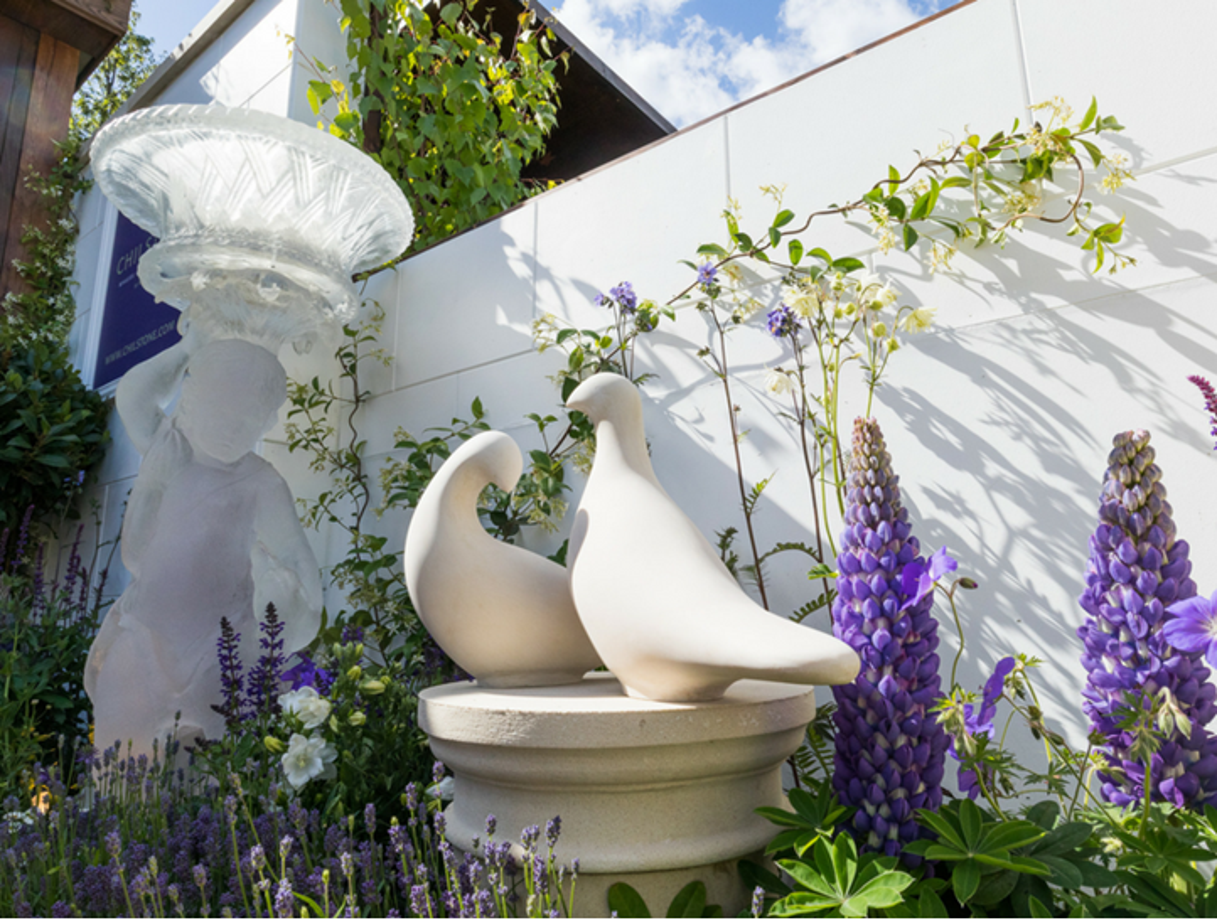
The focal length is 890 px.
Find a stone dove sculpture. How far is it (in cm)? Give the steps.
Location: (671, 580)
Endpoints: (567, 401), (739, 678)
Size in pixels = √((739 − 567)² + (678 − 401)²) = 326 px
True size ≈ 31.9 cm
Depth = focal length × true size / size in pixels = 890 × 31.9 / 326 = 87.1 cm
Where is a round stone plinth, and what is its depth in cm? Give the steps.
Location: (621, 775)
Endpoints: (435, 755), (782, 796)
Size in pixels = √((782 − 435)² + (796 − 755)²) = 349 px
True size ≈ 32.7 cm
Depth = focal length × true size / size in pixels = 890 × 32.7 / 349 = 83.4 cm
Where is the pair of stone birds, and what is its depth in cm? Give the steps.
Location: (604, 580)
Endpoints: (415, 513), (857, 671)
Size in pixels = √((857 − 415)² + (671 − 513)²) = 469 px
True size ≈ 50.9 cm
Depth = focal length × true size / size in pixels = 890 × 50.9 / 469 = 96.6 cm
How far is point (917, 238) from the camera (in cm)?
132.2
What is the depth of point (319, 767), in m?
1.103
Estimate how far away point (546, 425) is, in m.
1.702
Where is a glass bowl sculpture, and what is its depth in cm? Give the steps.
Location: (251, 214)
Endpoints: (93, 154), (383, 262)
Size in pixels = √((383 − 93)² + (262 − 154)²) = 309 px
True size ≈ 51.3 cm
Depth = focal length × true size / size in pixels = 890 × 51.3 / 309 = 147.8 cm
